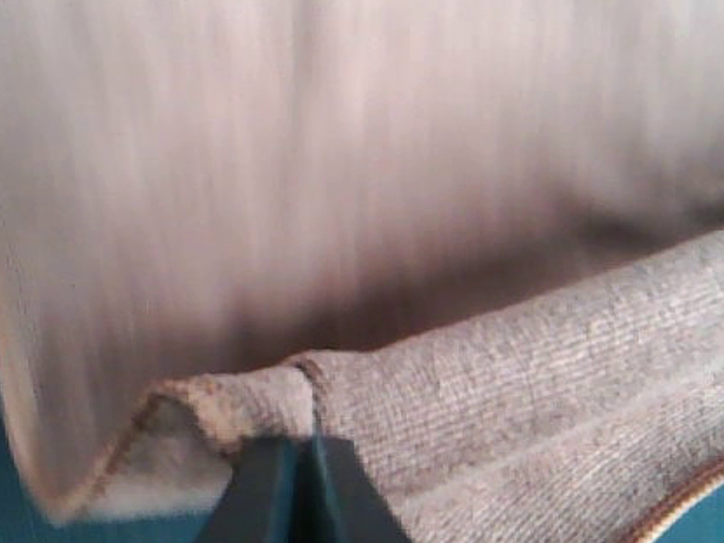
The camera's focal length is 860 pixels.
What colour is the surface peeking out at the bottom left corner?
It is a dark teal blue.

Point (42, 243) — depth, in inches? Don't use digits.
Seven inches.

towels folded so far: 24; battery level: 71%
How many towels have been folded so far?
24 towels

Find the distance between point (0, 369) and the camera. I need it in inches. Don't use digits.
Seven inches.

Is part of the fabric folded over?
Yes, it is.

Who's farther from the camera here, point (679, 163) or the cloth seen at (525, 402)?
Point (679, 163).

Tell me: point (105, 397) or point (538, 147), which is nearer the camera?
Point (105, 397).

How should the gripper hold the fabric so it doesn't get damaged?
Pinch a fold gently, without yanking.

